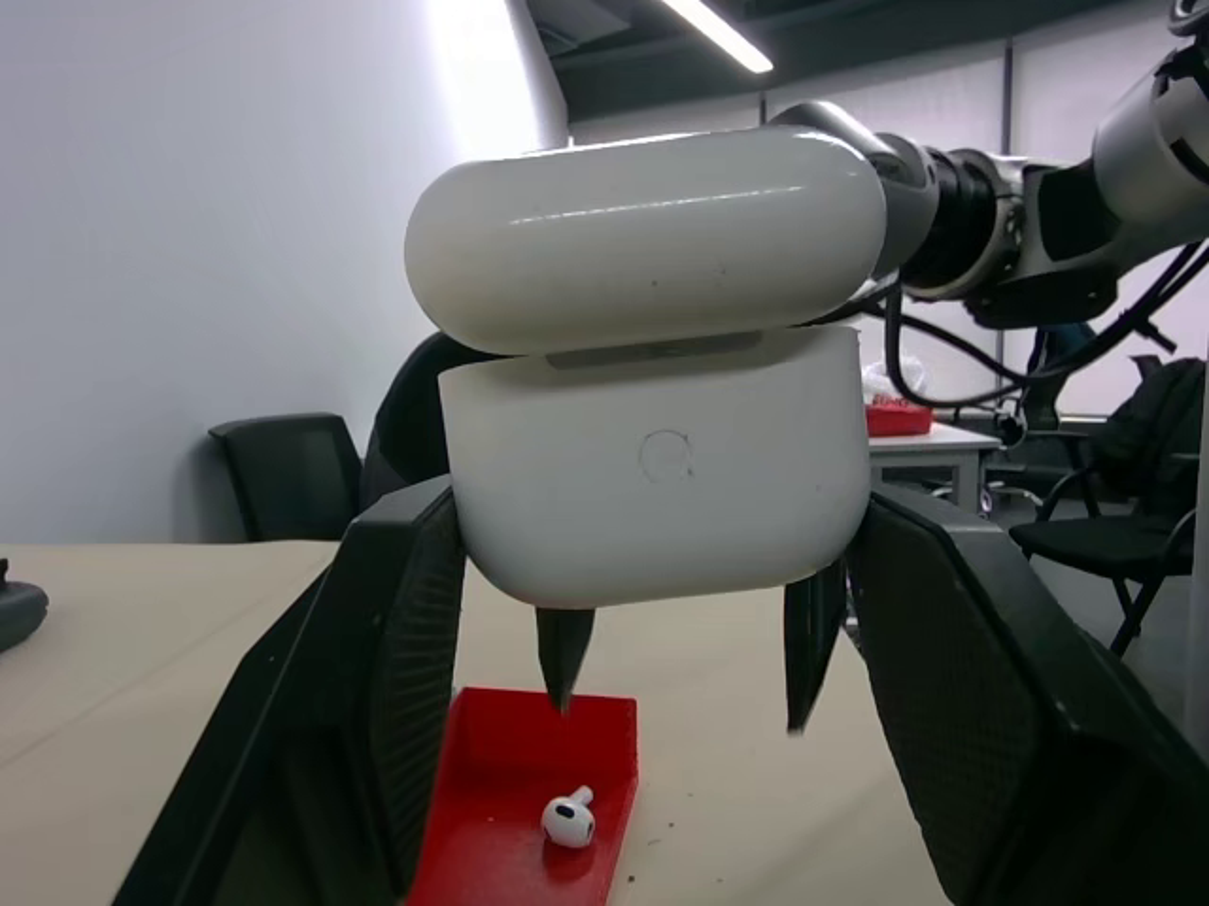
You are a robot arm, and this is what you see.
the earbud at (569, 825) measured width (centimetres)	1.9
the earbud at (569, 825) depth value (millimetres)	267
